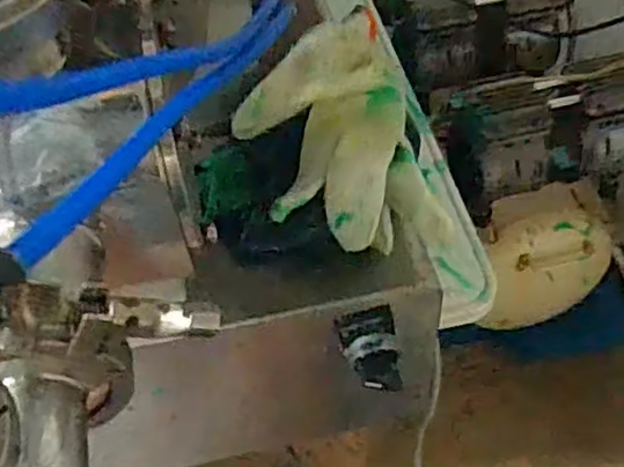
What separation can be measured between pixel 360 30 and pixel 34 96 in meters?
0.308

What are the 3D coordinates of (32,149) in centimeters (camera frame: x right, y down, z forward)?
(-9.0, -2.7, 24.4)

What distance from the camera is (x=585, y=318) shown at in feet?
4.529

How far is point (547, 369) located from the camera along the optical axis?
1337 mm

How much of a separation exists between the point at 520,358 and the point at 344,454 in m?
0.523

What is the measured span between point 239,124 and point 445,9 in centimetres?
89.6

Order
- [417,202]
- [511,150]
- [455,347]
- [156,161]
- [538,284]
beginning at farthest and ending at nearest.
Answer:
[455,347]
[538,284]
[511,150]
[417,202]
[156,161]

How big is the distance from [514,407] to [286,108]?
102.9 centimetres

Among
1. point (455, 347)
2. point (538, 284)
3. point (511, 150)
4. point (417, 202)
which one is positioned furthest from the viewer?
point (455, 347)

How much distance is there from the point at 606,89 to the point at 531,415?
0.585 metres

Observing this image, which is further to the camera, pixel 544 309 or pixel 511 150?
pixel 544 309

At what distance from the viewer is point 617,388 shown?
128.6cm

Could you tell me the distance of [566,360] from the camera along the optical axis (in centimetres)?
134.1

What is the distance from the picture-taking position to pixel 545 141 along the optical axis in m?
1.023

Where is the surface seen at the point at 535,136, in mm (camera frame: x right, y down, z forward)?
(306, -132, 1017)

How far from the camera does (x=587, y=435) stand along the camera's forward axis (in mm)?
1243

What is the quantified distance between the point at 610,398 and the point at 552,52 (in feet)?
1.957

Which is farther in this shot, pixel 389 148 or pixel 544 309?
pixel 544 309

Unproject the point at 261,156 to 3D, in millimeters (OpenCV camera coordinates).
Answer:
(-27, -41, 403)

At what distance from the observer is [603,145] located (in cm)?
105.0

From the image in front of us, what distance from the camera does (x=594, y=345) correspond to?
1347 mm

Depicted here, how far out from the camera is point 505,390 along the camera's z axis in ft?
4.302
